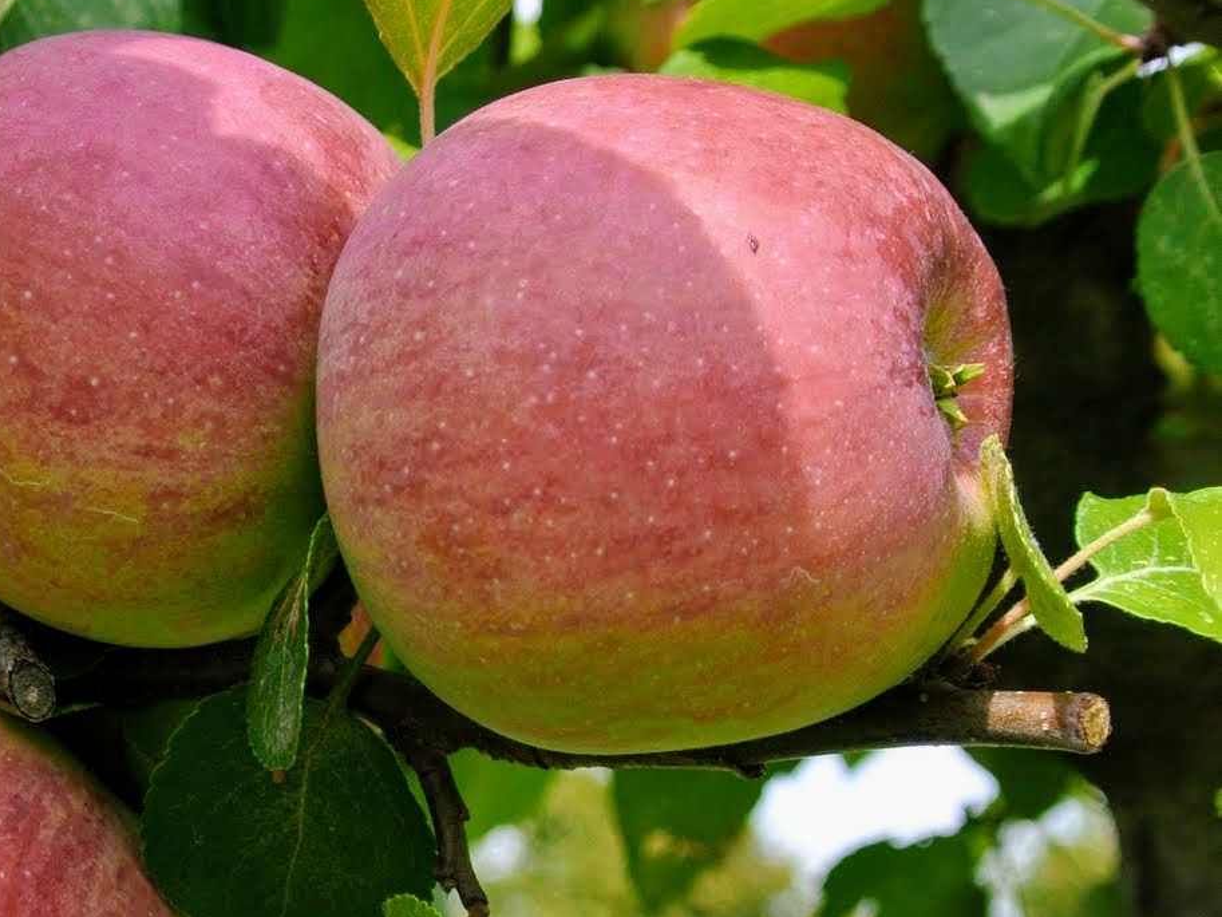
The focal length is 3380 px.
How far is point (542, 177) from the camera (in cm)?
35.0
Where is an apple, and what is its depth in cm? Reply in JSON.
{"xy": [661, 414], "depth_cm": 33.6}
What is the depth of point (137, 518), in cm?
36.7
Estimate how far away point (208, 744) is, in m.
0.373
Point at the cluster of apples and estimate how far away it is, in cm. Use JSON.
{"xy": [169, 458], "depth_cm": 36.5}
